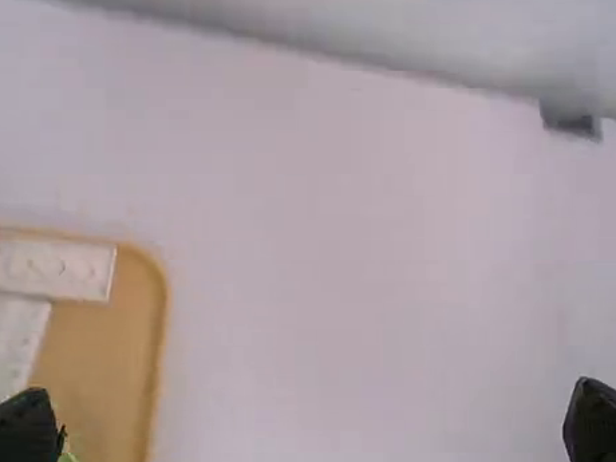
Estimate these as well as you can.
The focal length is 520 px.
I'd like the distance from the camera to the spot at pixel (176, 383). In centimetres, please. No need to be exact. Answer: 30 cm or so.
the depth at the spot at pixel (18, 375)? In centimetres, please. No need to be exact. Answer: It's 27 cm away.
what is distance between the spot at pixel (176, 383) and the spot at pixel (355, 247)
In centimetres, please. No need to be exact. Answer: Approximately 15 cm.
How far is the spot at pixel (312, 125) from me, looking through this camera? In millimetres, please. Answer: Around 405 mm.
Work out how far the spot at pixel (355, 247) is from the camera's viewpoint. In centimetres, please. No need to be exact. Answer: The camera is 37 cm from the spot at pixel (355, 247).
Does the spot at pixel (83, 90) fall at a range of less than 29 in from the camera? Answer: yep
